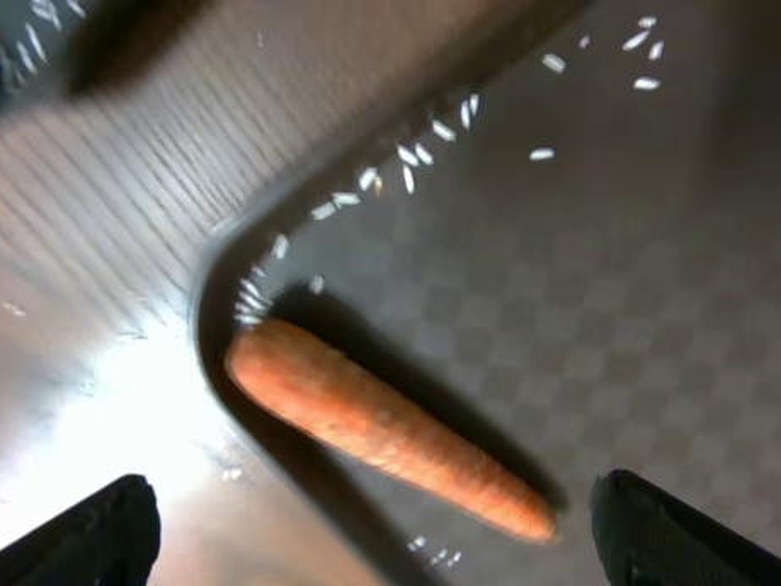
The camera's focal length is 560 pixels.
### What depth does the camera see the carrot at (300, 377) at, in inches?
The carrot at (300, 377) sits about 6.7 in away.

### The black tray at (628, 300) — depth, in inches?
6.9 in or so.

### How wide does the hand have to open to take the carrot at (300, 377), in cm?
The carrot at (300, 377): about 2.4 cm.

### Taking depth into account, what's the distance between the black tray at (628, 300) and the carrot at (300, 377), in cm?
Around 10.6 cm.

